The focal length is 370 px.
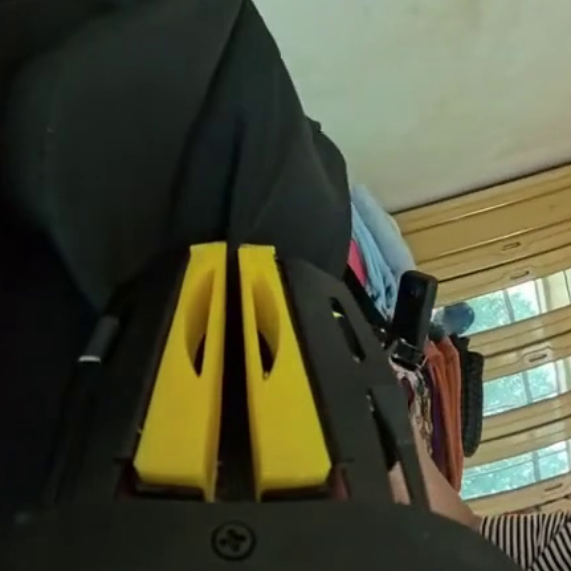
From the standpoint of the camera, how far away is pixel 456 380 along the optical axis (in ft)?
2.476

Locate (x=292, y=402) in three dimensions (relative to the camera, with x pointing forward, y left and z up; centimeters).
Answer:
(7.6, -0.2, -2.4)

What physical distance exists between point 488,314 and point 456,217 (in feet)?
1.283

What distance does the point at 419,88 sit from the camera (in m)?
0.744

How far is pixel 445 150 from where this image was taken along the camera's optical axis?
41.76 inches

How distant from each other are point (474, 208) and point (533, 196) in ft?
0.838

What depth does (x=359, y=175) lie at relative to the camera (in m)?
1.107

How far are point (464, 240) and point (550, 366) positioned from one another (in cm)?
59.6

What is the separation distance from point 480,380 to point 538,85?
2.699 ft

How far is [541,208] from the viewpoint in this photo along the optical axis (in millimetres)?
1273

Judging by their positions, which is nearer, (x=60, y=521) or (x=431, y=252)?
(x=60, y=521)

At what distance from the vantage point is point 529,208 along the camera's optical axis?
129.1cm

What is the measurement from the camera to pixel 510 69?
2.339 ft

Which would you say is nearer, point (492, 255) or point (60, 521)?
point (60, 521)

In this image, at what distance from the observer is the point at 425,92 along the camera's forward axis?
2.495 ft

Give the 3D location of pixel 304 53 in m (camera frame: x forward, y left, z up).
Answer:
(0.584, -0.044, 0.409)

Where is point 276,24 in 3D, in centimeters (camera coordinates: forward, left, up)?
(50.8, 0.3, 41.7)

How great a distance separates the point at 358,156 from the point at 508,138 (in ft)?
1.794

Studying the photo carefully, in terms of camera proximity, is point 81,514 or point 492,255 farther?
point 492,255

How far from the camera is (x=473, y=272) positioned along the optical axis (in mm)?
1325

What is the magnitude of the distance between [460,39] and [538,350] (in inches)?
44.97
